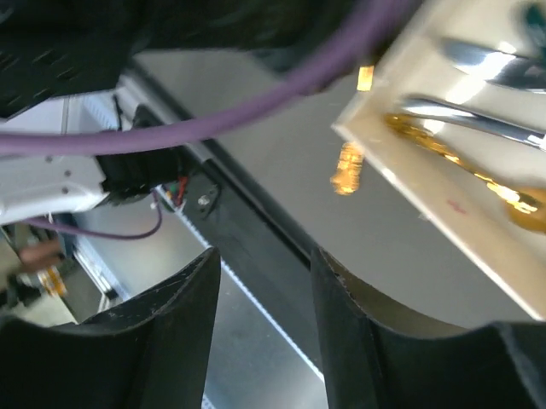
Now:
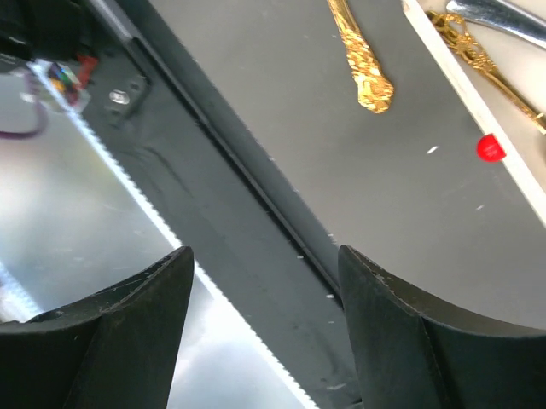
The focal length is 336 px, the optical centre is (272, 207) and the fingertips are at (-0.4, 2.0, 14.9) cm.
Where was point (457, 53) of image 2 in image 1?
[413, 142]
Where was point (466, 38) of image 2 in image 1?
[417, 131]
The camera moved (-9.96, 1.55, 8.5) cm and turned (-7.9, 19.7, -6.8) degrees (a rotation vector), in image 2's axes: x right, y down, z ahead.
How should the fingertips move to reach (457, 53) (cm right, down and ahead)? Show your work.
Match in image 1: (413, 142)
Lens distortion: small
Corrected for the turn = (413, 142) rotated by (7.9, -19.7, 6.8) degrees = (301, 109)
Shift in x = 301 − 457 = -156 px
Pixels from centre = 301 − 272 = 29 px
Depth = (focal length × move right − pixels from centre × move ahead) / shift = (336 × (-9.96) − 29 × 8.5) / (-156) = (-3346.56 − 246.5) / (-156) = -3593.06 / (-156) = 23.0 cm
Right of the camera ≈ 12.8 cm
Down from the camera ≈ -10.8 cm
Offset = (right, down, depth) − fingertips = (12.8, -10.8, 23.0) − (-0.4, 2.0, 14.9) = (13.2, -12.8, 8.1) cm
Is that point where the fingertips would close? no
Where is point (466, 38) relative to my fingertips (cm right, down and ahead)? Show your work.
Match in image 1: (417, 131)
Lens distortion: small
Corrected for the turn = (417, 131) rotated by (7.9, -19.7, 6.8) degrees = (306, 100)
Shift in x = 306 − 466 = -160 px
Pixels from centre = 306 − 272 = 34 px
Depth = (focal length × move right − pixels from centre × move ahead) / shift = (336 × (-9.96) − 34 × 8.5) / (-160) = (-3346.56 − 289) / (-160) = -3635.56 / (-160) = 22.7 cm
Right of the camera ≈ 13.2 cm
Down from the camera ≈ -11.6 cm
Offset = (right, down, depth) − fingertips = (13.2, -11.6, 22.7) − (-0.4, 2.0, 14.9) = (13.6, -13.6, 7.8) cm
Is that point where the fingertips would close? no
